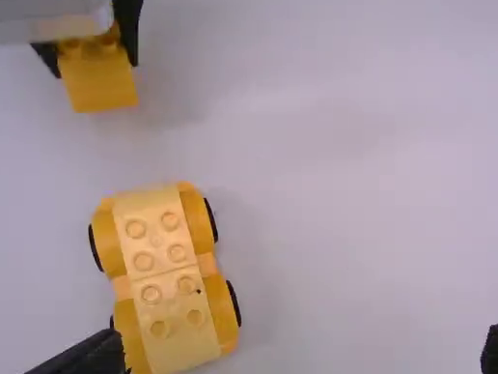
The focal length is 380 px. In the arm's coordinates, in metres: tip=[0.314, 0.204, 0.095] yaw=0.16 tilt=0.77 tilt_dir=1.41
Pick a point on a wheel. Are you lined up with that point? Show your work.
Wheel: pixel (91, 234)
Going straight down, the gripper lands at: (240, 330)
Error right in the picture ≈ -0.078 m
Error up in the picture ≈ 0.047 m
Picture right, in the arm's axes = (cos(yaw), sin(yaw)) = (cos(0.16), sin(0.16)) = (0.987, 0.159)
Picture up, in the arm's axes = (-sin(yaw), cos(yaw)) = (-0.159, 0.987)
Move = error right × picture right + error up × picture up = -0.078 × (0.987, 0.159) + 0.047 × (-0.159, 0.987) = (-0.084, 0.034) m
Goal = tip + move = (0.314, 0.204) + (-0.084, 0.034) = (0.230, 0.238) m
Length of the move = √((-0.084)² + 0.034²) = 0.091 m
Lined up (within 0.02 m)? 0.091 ≥ 0.02, so no
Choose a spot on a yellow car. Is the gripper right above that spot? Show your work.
Yellow car: pixel (152, 237)
Going straight down, the gripper lands at: (240, 330)
Error right in the picture ≈ -0.049 m
Error up in the picture ≈ 0.044 m
Picture right, in the arm's axes = (cos(yaw), sin(yaw)) = (cos(0.16), sin(0.16)) = (0.987, 0.159)
Picture up, in the arm's axes = (-sin(yaw), cos(yaw)) = (-0.159, 0.987)
Move = error right × picture right + error up × picture up = -0.049 × (0.987, 0.159) + 0.044 × (-0.159, 0.987) = (-0.055, 0.036) m
Goal = tip + move = (0.314, 0.204) + (-0.055, 0.036) = (0.259, 0.240) m
Length of the move = √((-0.055)² + 0.036²) = 0.066 m
Lined up (within 0.02 m)? 0.066 ≥ 0.02, so no
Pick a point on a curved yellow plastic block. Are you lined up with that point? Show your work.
Curved yellow plastic block: pixel (95, 66)
Going straight down, the gripper lands at: (240, 330)
Error right in the picture ≈ -0.084 m
Error up in the picture ≈ 0.129 m
Picture right, in the arm's axes = (cos(yaw), sin(yaw)) = (cos(0.16), sin(0.16)) = (0.987, 0.159)
Picture up, in the arm's axes = (-sin(yaw), cos(yaw)) = (-0.159, 0.987)
Move = error right × picture right + error up × picture up = -0.084 × (0.987, 0.159) + 0.129 × (-0.159, 0.987) = (-0.103, 0.114) m
Goal = tip + move = (0.314, 0.204) + (-0.103, 0.114) = (0.211, 0.318) m
Length of the move = √((-0.103)² + 0.114²) = 0.154 m
Lined up (within 0.02 m)? 0.154 ≥ 0.02, so no
